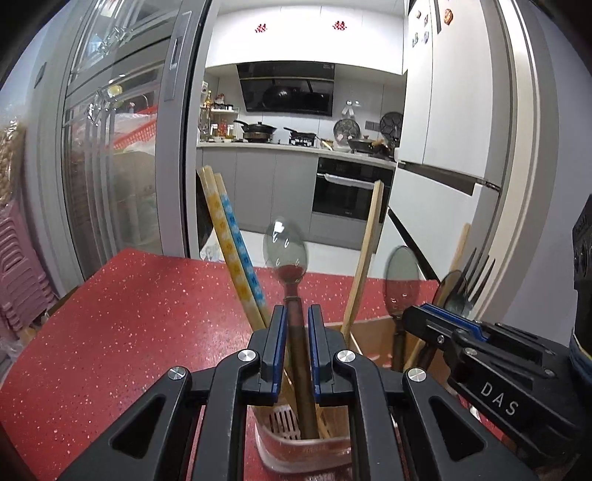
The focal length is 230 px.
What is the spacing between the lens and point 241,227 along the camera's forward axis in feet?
6.563

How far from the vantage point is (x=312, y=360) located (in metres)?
0.081

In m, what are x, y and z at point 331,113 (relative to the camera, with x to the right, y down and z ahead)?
(0.310, -1.326, 1.863)

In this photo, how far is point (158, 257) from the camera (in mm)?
436

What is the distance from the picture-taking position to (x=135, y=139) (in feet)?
1.473

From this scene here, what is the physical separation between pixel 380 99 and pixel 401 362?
2.306 metres

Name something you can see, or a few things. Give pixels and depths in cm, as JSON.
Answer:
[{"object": "translucent spoon", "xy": [285, 249], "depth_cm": 14.1}, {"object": "pinkish utensil cup", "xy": [303, 444], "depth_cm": 7.1}, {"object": "red speckled table", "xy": [122, 318], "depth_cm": 26.3}]

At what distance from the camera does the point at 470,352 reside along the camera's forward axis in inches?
2.86

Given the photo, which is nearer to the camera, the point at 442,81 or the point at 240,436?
the point at 240,436

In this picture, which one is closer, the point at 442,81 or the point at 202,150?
the point at 442,81

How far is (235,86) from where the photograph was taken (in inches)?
72.99

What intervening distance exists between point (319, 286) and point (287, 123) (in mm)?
2059

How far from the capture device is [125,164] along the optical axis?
46.4cm

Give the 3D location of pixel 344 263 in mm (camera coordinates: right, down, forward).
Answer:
(340, 78, 1678)

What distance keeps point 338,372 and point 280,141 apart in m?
2.084

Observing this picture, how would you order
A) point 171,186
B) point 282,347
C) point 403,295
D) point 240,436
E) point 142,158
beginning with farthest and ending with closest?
point 142,158 → point 171,186 → point 403,295 → point 282,347 → point 240,436

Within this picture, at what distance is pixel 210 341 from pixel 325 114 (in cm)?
219.0

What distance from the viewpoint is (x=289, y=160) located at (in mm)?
1672
